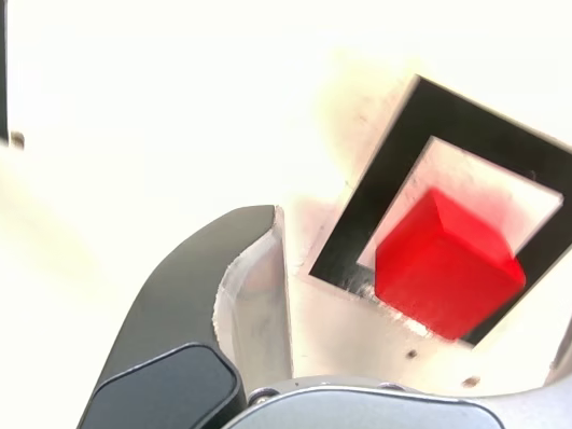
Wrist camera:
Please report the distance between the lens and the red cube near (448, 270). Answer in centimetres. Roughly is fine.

16 cm.

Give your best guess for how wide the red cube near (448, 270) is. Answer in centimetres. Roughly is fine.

5 cm.

